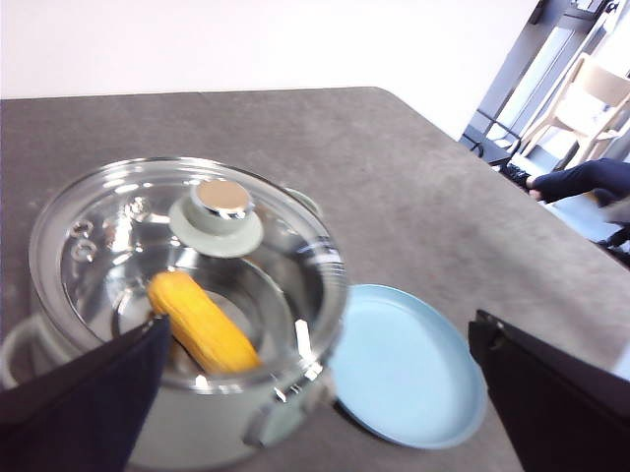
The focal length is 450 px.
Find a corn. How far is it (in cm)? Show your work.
Pixel: (202, 321)
Edge pixels: (181, 345), (221, 307)
Size in the image = √((221 - 181)² + (345 - 307)²) = 55 px
True size ≈ 3.9 cm
Distance from the camera = focal length × true size / size in the image = 450 × 3.9 / 55 = 31.9 cm
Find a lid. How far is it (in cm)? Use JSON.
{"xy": [149, 247], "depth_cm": 41.6}
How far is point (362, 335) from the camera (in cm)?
52.3
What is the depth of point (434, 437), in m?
0.452
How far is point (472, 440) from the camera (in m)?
0.474
